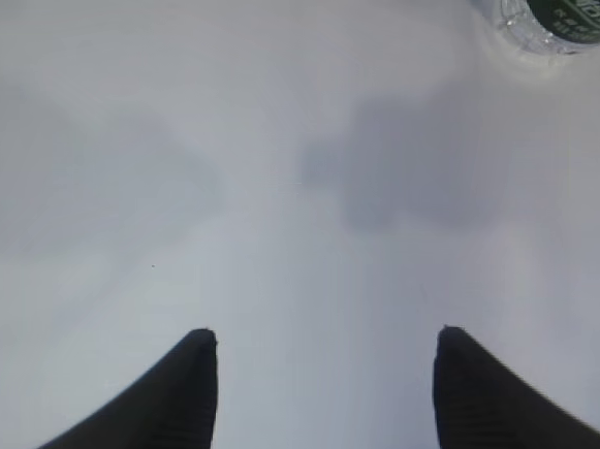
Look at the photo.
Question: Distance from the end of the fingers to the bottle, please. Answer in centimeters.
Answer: The gap is 19.1 cm.

